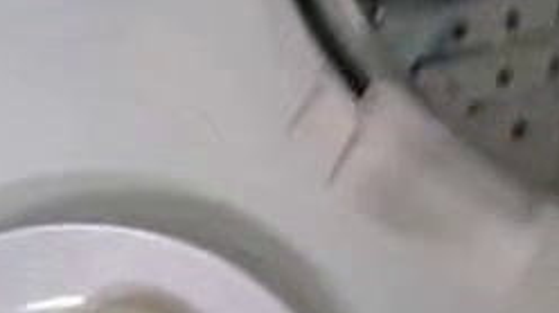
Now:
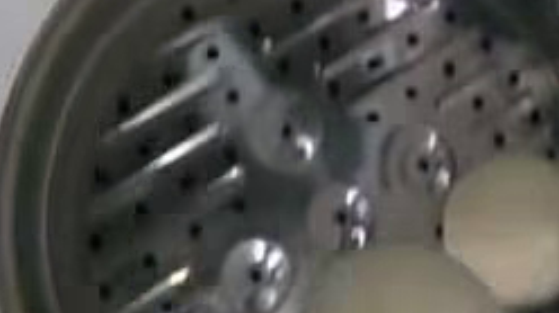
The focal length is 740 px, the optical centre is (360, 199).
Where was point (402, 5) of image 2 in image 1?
out of view
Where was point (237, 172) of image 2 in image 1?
out of view
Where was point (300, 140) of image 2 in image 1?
out of view
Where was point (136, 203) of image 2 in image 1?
out of view
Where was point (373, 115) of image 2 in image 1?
out of view
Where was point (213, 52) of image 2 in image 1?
out of view
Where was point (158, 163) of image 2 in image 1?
out of view
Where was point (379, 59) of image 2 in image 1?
out of view
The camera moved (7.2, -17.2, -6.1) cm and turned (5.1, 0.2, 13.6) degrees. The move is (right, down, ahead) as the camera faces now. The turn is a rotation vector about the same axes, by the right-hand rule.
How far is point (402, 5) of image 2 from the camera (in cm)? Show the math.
Same point in image 1: out of view, so can't triangulate
Estimated depth ≈ 38.9 cm
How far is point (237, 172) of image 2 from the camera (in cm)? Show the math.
Same point in image 1: out of view, so can't triangulate
Estimated depth ≈ 36.8 cm
